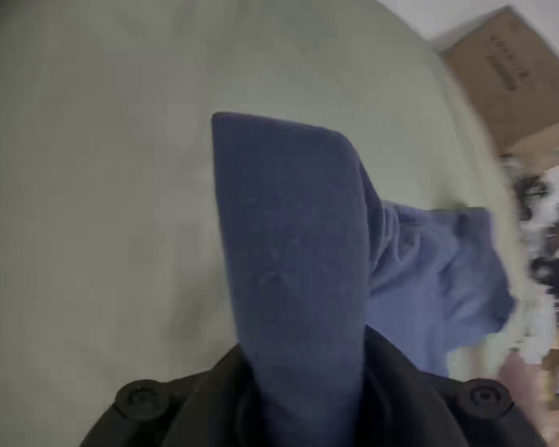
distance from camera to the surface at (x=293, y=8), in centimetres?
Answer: 26.4 centimetres.
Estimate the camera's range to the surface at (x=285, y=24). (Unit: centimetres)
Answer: 24.0 centimetres.
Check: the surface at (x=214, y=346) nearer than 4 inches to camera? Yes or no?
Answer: No.
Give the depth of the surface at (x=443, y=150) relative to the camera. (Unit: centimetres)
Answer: 32.6 centimetres.
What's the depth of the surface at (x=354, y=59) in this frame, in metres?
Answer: 0.284 metres.
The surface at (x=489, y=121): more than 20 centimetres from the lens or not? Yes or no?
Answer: Yes.
